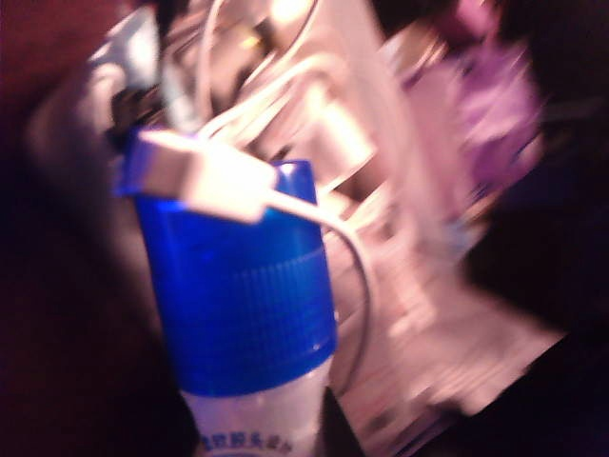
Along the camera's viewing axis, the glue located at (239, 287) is 7.5 centimetres out.
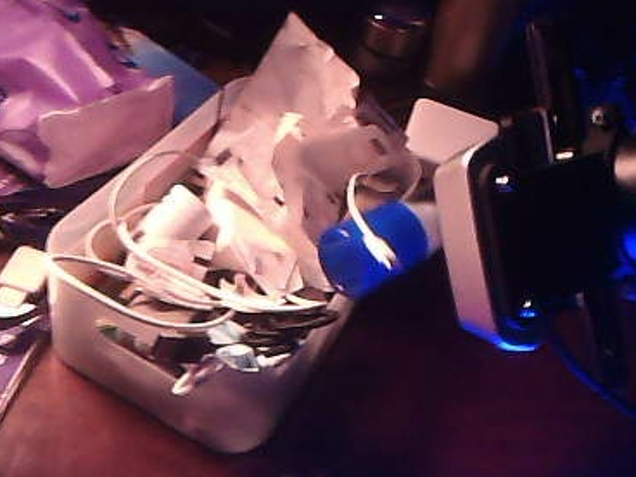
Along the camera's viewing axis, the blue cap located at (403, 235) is 36.8 centimetres out.
